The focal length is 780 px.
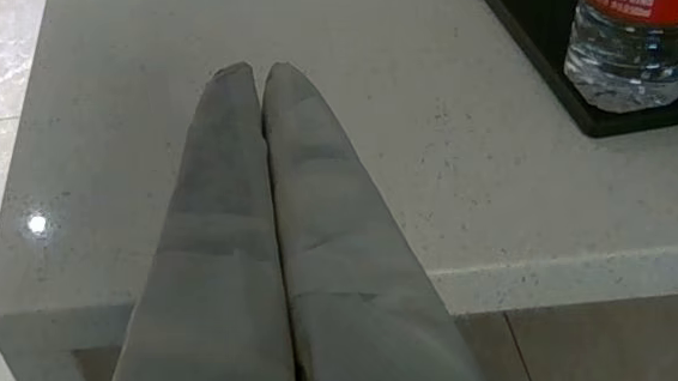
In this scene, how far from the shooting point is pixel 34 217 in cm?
43.6

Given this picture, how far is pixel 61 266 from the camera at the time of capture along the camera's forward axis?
414 mm

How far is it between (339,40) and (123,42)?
0.158 m

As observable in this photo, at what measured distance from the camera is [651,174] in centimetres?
46.2

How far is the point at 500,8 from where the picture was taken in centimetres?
55.6

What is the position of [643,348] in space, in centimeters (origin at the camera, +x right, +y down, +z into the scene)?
(45.5, 23.7, 132.3)

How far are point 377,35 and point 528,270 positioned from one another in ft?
0.692

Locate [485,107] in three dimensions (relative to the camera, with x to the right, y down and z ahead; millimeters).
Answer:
(87, -52, 502)

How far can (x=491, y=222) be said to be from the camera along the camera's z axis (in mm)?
437

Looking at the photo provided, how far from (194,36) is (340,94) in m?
0.126

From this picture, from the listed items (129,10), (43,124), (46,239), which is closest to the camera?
(46,239)

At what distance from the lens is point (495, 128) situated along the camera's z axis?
0.488 metres

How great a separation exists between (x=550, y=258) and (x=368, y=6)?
24.6cm

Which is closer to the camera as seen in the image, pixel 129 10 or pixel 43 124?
pixel 43 124

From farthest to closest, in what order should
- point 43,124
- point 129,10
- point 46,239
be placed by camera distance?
1. point 129,10
2. point 43,124
3. point 46,239

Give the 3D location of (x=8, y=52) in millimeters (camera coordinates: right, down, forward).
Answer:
(-902, -379, 2006)

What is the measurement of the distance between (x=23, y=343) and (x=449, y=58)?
0.325 meters

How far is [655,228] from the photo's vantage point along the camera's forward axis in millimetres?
434

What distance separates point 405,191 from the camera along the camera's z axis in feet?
1.488

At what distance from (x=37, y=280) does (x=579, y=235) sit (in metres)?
0.285

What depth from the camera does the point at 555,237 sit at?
0.431 meters
